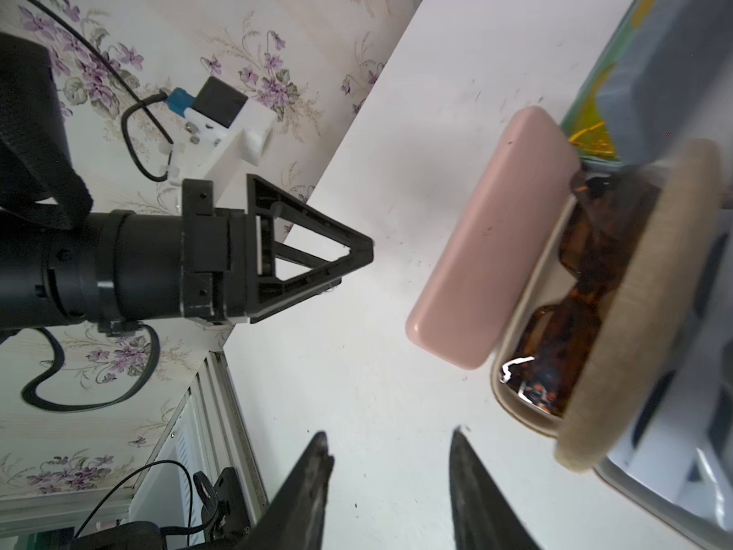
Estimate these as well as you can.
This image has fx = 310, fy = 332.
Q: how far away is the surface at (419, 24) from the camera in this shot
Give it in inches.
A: 17.7 inches.
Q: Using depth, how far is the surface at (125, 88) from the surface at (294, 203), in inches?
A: 14.6 inches.
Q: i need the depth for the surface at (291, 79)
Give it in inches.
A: 18.6 inches.
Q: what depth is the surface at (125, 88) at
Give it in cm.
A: 38.5 centimetres.
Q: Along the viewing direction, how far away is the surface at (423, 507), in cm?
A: 23.0 centimetres.
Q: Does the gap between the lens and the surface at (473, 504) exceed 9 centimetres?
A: No.
